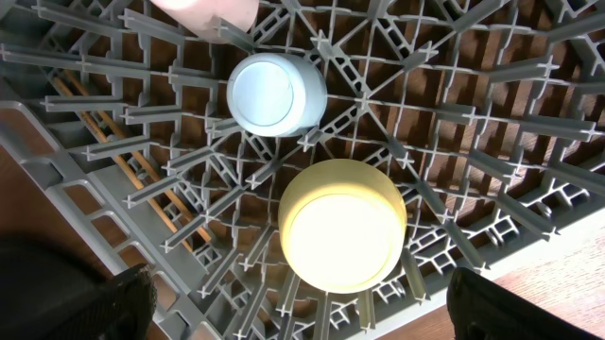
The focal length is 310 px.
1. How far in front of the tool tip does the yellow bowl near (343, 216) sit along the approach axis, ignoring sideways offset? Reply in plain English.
It's 13.1 cm.
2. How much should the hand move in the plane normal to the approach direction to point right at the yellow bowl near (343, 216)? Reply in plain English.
Move the gripper 3.3 cm to the right and 6.2 cm down.
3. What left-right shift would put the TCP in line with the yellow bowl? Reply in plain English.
3.3 cm to the right, roughly.
